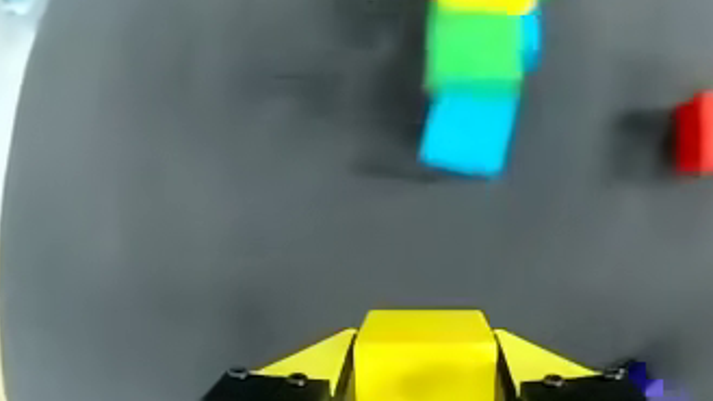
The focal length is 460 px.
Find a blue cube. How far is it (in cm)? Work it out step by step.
Position in the image: (469, 131)
Edges: (428, 121), (511, 137)
Span in pixels = √((511 − 428)² + (137 − 121)²) = 85 px
Actual span ≈ 3.2 cm
Depth = focal length × actual span / span in pixels = 460 × 3.2 / 85 = 17.3 cm
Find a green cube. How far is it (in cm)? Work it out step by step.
Position in the image: (473, 46)
Edges: (428, 46), (521, 46)
Span in pixels = 521 − 428 = 93 px
Actual span ≈ 3.0 cm
Depth = focal length × actual span / span in pixels = 460 × 3.0 / 93 = 14.8 cm
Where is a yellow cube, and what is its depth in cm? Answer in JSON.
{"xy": [425, 360], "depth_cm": 9.1}
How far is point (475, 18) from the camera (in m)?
0.144
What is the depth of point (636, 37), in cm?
19.5
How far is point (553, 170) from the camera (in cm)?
19.4
